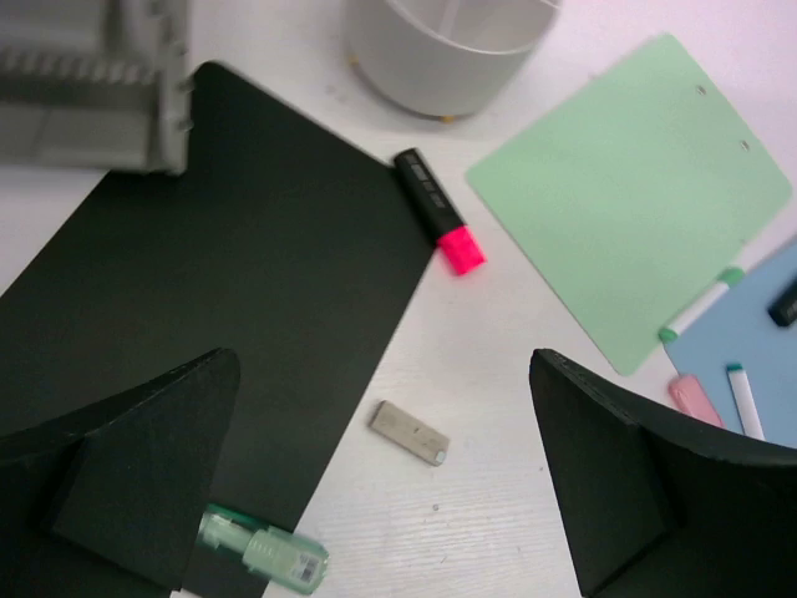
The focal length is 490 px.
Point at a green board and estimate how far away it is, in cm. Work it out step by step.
Location: (638, 187)
Opposite edges: (566, 100), (709, 283)
Apparent span = √((709 − 566)² + (283 − 100)²) = 232 px
True span ≈ 21.3 cm
Distance from the camera = focal length × true span ÷ apparent span = 490 × 21.3 ÷ 232 = 45.0 cm
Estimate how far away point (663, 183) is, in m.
0.454
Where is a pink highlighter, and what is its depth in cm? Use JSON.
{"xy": [688, 393], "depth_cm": 39.6}
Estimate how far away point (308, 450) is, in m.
0.310
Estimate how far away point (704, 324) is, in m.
0.430
